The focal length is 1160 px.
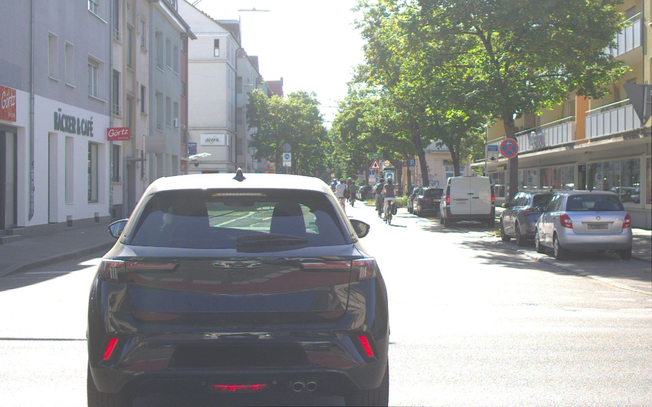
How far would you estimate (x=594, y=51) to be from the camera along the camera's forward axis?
33.2m

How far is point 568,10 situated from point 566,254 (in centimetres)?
916

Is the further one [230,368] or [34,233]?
[34,233]

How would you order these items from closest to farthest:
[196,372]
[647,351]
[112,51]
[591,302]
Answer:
[196,372], [647,351], [591,302], [112,51]

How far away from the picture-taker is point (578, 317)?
13.2 meters

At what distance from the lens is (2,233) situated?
1085 inches

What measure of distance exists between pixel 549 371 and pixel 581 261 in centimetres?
1598

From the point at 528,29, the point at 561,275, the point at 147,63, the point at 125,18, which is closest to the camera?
the point at 561,275

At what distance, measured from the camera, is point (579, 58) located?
32.7 m

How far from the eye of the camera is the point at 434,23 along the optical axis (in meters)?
34.0

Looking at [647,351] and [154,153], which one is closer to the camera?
[647,351]

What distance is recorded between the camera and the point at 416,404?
7.69 meters

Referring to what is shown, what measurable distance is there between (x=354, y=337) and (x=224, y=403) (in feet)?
5.62

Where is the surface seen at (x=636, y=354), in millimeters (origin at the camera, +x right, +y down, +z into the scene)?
(2720, 1344, 10109)

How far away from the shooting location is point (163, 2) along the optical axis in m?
52.9

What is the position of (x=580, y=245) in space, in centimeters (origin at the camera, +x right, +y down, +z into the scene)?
(544, 98, 2465)

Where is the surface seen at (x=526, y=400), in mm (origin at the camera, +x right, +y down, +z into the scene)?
(1390, 1373, 7975)

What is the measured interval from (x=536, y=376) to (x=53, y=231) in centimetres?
2526

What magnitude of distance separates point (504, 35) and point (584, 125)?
12.9 m

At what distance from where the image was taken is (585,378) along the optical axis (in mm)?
8939

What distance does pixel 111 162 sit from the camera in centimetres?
4163

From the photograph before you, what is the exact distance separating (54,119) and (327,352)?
27.5 metres
